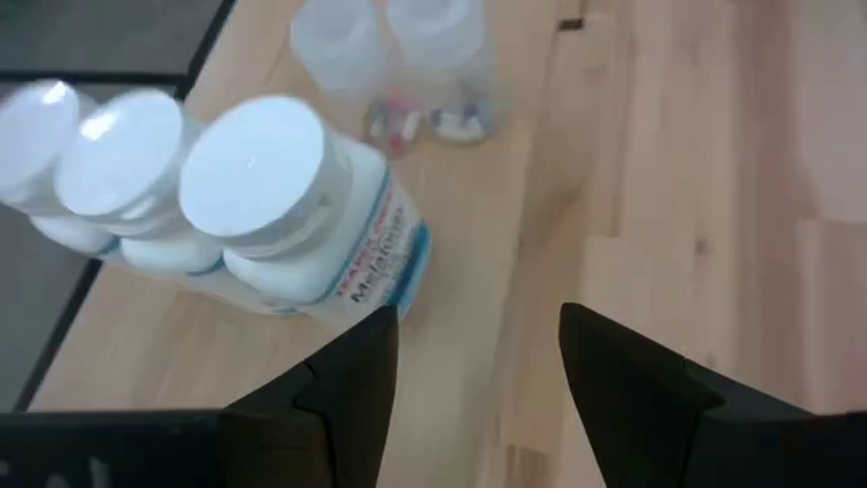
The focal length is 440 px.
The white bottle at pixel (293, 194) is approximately 1.8 in in width.
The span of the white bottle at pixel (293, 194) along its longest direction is 3.4 in.
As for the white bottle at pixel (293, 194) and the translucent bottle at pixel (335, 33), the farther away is the translucent bottle.
